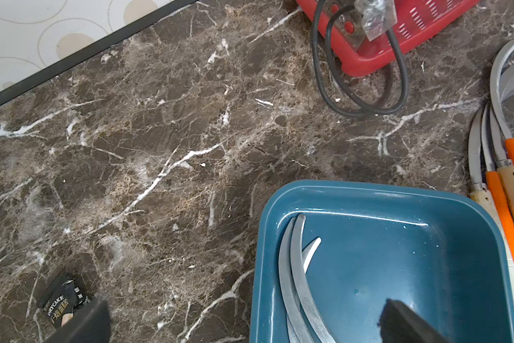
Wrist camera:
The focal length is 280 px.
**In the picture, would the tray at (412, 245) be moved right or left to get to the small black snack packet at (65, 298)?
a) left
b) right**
a) left

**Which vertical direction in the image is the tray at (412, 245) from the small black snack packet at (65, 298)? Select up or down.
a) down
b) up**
b) up

